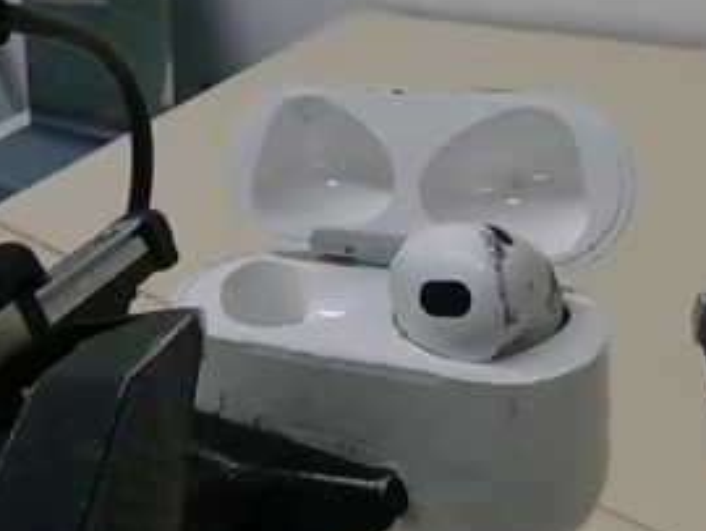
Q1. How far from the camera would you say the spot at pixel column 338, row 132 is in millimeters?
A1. 133

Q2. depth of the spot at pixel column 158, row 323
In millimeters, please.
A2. 114

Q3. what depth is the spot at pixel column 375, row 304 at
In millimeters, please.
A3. 127

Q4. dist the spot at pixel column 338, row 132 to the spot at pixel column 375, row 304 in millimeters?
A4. 23

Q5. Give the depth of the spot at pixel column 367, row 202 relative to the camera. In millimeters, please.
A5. 132

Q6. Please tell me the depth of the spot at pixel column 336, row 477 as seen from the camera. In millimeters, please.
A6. 124

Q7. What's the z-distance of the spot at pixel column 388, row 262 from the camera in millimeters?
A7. 131

